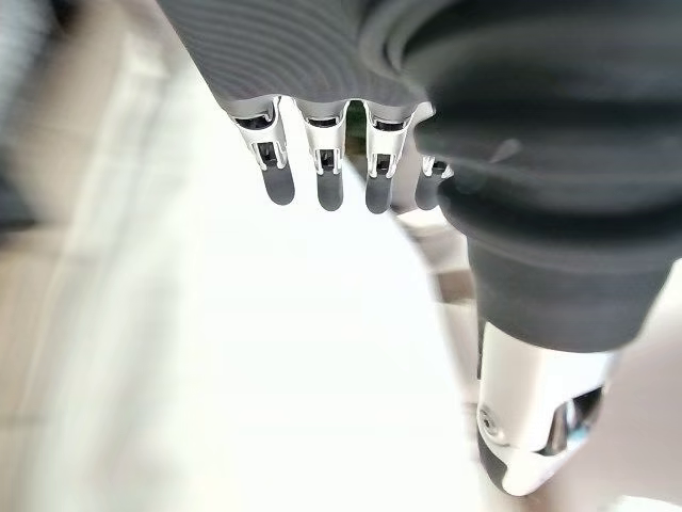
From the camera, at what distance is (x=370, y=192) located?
0.644 ft

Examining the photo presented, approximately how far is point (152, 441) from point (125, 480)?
0.137ft

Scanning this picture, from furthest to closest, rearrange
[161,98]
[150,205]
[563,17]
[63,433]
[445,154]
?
[161,98], [150,205], [63,433], [445,154], [563,17]

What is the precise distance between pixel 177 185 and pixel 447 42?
546 millimetres

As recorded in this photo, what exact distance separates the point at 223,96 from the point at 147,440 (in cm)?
39.4

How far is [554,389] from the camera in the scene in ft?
0.22

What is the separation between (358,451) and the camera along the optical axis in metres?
0.57

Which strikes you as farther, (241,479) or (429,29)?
(241,479)

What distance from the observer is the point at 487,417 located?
0.08 meters

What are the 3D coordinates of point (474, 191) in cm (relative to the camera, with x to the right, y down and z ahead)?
(2.3, -1.6, 6.1)

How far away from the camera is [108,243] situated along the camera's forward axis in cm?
46.2

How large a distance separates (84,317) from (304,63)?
0.48 meters

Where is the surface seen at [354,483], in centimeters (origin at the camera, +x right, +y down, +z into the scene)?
(0.6, 33.7, 53.9)

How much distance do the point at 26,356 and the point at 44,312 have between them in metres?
0.06

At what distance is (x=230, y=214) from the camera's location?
1.692 ft

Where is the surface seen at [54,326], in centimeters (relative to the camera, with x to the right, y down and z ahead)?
(-36.6, 6.2, 40.7)

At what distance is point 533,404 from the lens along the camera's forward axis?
0.07 meters

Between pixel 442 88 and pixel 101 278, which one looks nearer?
pixel 442 88

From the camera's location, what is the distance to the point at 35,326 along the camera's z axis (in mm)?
394

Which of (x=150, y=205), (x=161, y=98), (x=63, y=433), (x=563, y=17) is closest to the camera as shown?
(x=563, y=17)

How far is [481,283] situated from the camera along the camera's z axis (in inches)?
2.65

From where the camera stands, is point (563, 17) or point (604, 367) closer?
point (563, 17)
